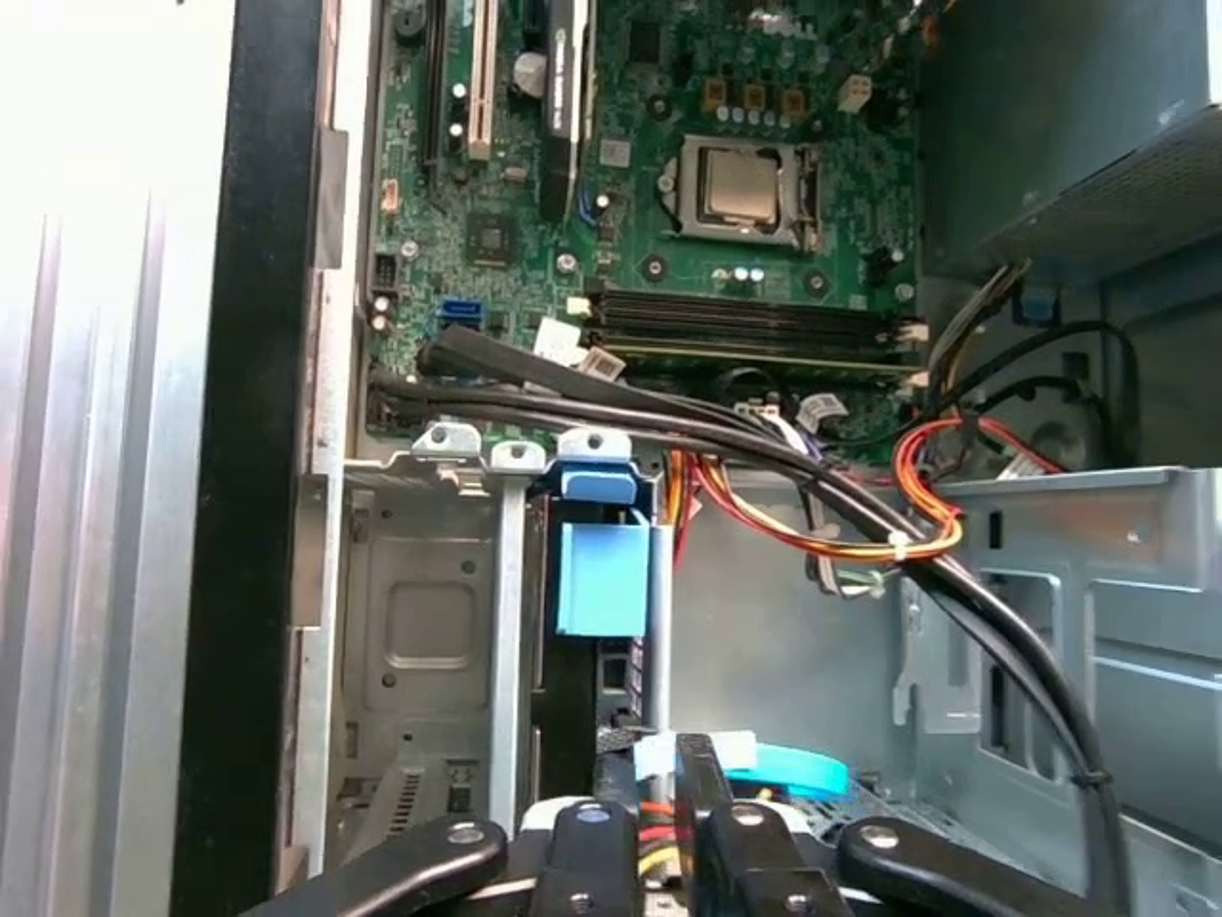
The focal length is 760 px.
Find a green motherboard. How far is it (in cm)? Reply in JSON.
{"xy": [631, 172], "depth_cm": 33.2}
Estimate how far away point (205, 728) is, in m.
0.14
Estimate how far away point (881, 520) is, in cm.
26.4
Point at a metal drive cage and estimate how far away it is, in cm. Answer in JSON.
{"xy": [430, 631], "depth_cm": 31.9}
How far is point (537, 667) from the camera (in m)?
0.18
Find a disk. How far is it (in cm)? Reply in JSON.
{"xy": [602, 568], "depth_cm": 17.7}
